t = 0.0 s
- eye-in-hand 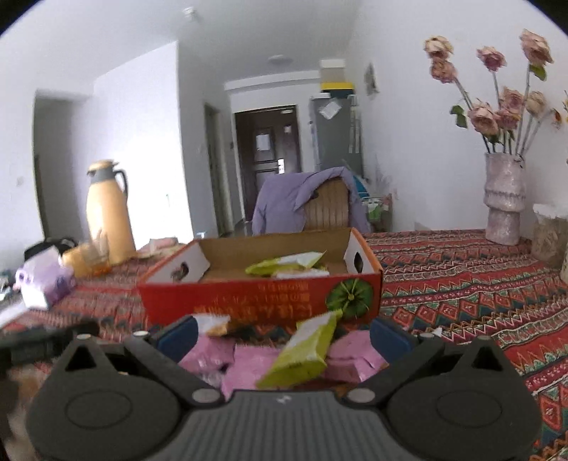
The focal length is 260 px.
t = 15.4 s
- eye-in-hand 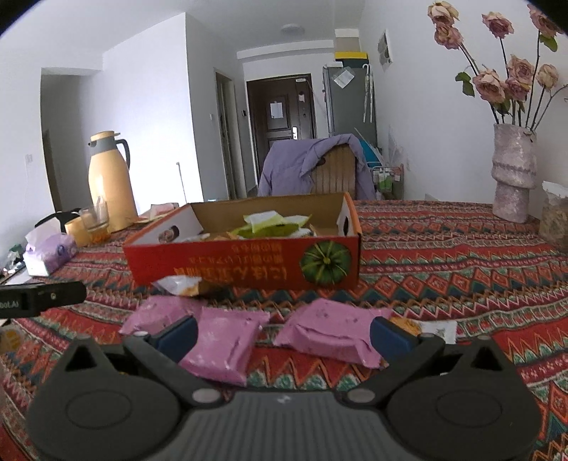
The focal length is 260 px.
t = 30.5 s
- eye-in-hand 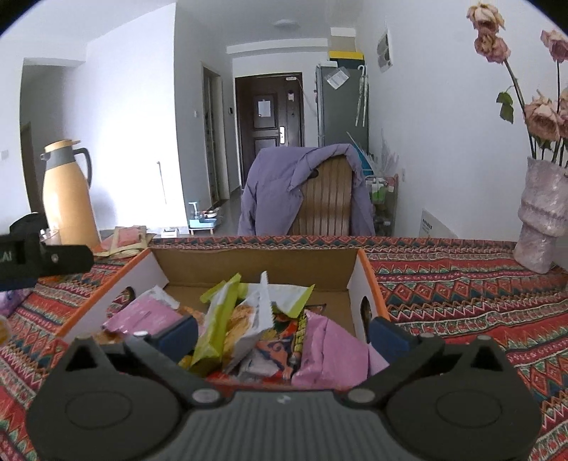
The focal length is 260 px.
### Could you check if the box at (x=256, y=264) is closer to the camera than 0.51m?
yes

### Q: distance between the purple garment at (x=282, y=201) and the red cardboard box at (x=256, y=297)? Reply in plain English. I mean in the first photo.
In the real scene, the purple garment at (x=282, y=201) and the red cardboard box at (x=256, y=297) are separated by 1.0m, point to point.

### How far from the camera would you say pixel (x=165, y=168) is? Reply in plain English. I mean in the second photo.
The distance from the camera to pixel (x=165, y=168) is 2.7m.

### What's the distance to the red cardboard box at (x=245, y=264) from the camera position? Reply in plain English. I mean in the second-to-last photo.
The distance between the lens and the red cardboard box at (x=245, y=264) is 0.3m.

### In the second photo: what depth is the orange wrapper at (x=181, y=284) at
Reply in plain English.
The depth of the orange wrapper at (x=181, y=284) is 0.3m.

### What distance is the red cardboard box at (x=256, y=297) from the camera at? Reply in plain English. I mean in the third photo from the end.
The estimated depth of the red cardboard box at (x=256, y=297) from the camera is 0.3m.

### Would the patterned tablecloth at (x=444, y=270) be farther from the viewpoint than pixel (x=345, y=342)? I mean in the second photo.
yes

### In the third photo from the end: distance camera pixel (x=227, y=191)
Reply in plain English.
Pixel (x=227, y=191) sits 4.1m from the camera.

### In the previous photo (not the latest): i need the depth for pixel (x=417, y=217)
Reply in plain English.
The distance from the camera to pixel (x=417, y=217) is 0.5m.

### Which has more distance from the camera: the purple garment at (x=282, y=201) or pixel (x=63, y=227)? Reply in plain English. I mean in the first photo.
Checking pixel (x=63, y=227) against the purple garment at (x=282, y=201), the farther from the camera turns out to be pixel (x=63, y=227).

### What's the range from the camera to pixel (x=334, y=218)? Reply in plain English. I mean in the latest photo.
Pixel (x=334, y=218) has a depth from the camera of 1.1m.

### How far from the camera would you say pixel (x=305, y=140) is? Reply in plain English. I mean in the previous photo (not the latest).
In camera coordinates, pixel (x=305, y=140) has a depth of 1.2m.

